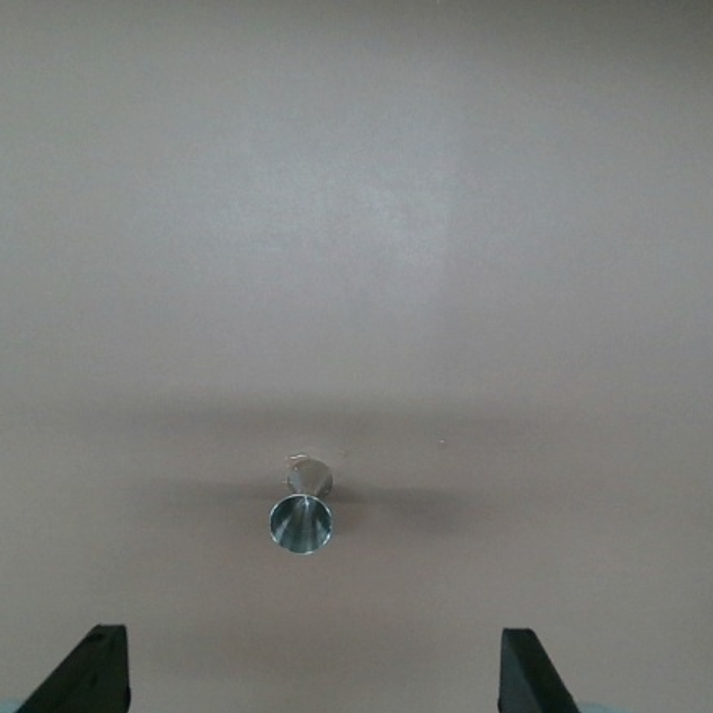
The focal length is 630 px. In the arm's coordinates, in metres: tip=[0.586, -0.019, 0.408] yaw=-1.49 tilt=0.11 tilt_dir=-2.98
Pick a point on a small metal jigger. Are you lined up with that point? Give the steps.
Small metal jigger: at (304, 516)
Where the gripper would land: (342, 377)
Offset right in the picture ≈ -0.029 m
Offset up in the picture ≈ -0.088 m
Picture right, in the arm's axes = (cos(yaw), sin(yaw)) = (cos(-1.49), sin(-1.49)) = (0.081, -0.997)
Picture up, in the arm's axes = (-sin(yaw), cos(yaw)) = (0.997, 0.081)
Move = offset right × picture right + offset up × picture up = -0.029 × (0.081, -0.997) + (-0.088) × (0.997, 0.081) = (-0.090, 0.022) m
Goal = tip + move = (0.586, -0.019) + (-0.090, 0.022) = (0.496, 0.003) m
Distance to move = √((-0.090)² + 0.022²) = 0.093 m
Lined up (within 0.02 m)? 0.093 ≥ 0.02, so no
